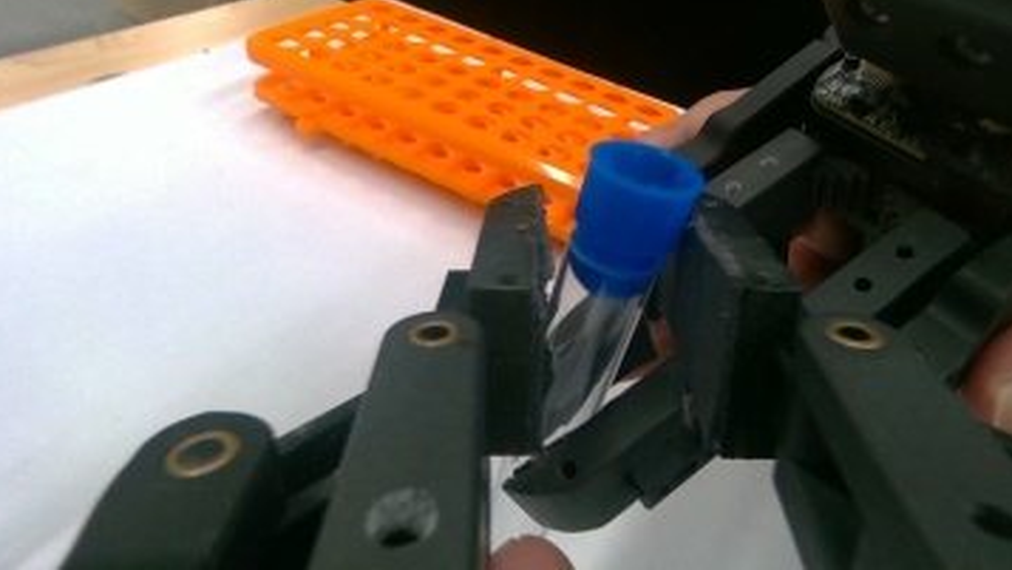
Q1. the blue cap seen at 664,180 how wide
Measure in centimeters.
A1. 1.6 centimeters

